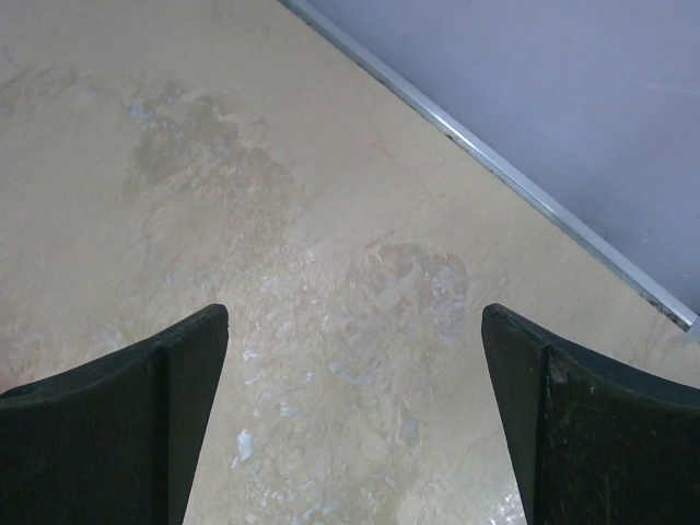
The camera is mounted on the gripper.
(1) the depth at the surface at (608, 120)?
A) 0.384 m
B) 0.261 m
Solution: B
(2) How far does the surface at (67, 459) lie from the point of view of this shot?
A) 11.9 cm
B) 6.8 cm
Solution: B
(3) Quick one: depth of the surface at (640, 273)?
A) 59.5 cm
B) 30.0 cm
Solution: B
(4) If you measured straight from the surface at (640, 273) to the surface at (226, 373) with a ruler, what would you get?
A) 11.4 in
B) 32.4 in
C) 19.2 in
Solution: A
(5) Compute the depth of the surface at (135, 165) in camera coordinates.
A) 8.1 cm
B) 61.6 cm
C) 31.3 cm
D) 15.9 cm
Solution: C
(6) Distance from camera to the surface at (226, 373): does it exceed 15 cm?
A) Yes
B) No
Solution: A
